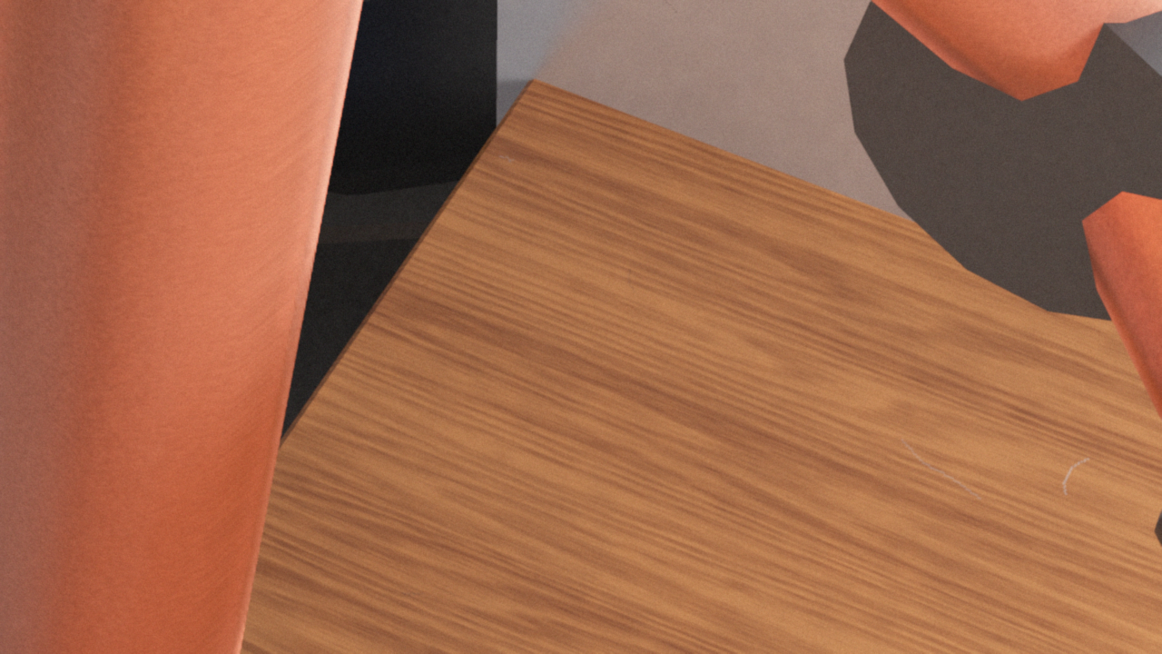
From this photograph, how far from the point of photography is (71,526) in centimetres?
53.8

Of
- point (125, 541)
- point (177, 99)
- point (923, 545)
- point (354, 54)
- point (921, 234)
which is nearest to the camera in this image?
point (177, 99)

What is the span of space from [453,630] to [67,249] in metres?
0.387

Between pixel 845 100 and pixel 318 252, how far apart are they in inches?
45.89

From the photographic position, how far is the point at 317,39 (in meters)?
0.446

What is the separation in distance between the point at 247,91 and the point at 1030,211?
131mm

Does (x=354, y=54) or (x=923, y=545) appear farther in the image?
(x=354, y=54)

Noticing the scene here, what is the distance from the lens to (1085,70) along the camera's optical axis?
0.486 metres

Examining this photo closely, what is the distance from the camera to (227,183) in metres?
0.462

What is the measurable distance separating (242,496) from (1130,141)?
155 mm

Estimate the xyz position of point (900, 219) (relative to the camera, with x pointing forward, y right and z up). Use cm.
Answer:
(94.1, 8.8, 3.0)

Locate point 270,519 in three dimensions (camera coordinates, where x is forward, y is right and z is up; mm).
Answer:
(872, -79, -49)

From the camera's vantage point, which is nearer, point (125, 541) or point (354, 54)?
point (125, 541)

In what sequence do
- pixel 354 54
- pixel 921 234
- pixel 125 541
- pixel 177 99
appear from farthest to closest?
pixel 354 54 → pixel 921 234 → pixel 125 541 → pixel 177 99

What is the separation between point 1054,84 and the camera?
49.0 cm

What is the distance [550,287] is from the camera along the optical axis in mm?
922

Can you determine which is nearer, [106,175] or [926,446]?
[106,175]

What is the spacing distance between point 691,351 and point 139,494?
39.4 cm

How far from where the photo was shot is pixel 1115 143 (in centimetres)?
49.2

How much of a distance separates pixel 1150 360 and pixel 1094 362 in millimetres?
413

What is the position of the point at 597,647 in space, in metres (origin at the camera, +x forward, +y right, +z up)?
(0.850, 0.004, -0.080)

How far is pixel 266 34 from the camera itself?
436 mm

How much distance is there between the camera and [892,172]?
526 mm
